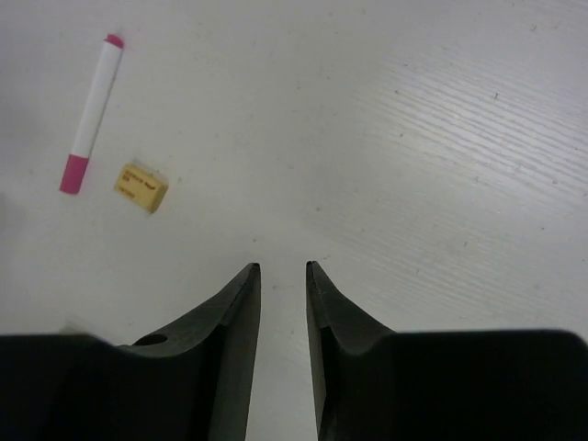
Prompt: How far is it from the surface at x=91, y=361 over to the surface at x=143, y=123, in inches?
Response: 10.4 in

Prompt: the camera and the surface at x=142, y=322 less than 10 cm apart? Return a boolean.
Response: false

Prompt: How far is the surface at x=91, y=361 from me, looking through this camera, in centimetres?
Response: 3.6 cm

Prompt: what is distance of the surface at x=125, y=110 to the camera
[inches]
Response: 10.6 in

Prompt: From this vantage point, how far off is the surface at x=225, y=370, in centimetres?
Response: 8.1 cm

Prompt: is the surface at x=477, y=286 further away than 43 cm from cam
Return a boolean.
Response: false

